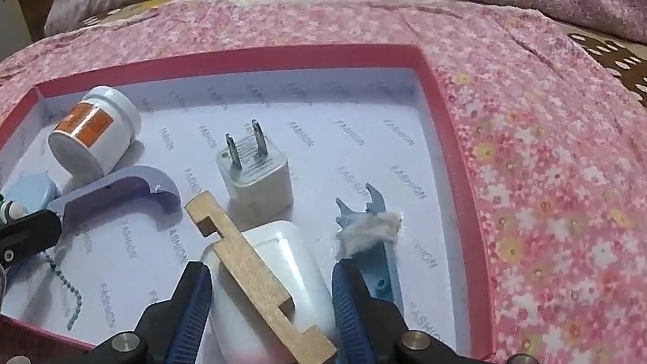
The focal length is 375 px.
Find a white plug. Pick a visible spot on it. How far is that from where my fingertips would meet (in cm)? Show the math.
Where the fingertips would meet: pixel (277, 279), depth ≈ 12.9 cm
White plug: pixel (255, 175), depth ≈ 14.9 cm
Forward = object depth − fingertip depth = 14.9 − 12.9 = 2.0 cm
Right of the fingertips ≈ -0.8 cm
Down from the fingertips ≈ -3.7 cm
Total distance = √(forward² + right² + down²) = √(2.0² + (-0.8)² + (-3.7)²) = 4.3 cm
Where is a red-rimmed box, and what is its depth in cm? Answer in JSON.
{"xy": [449, 144], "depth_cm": 15.1}
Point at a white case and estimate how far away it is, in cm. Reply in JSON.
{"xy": [298, 272], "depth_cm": 11.8}
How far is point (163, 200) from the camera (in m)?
0.182
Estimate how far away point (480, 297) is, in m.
0.104
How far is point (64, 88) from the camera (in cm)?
24.3
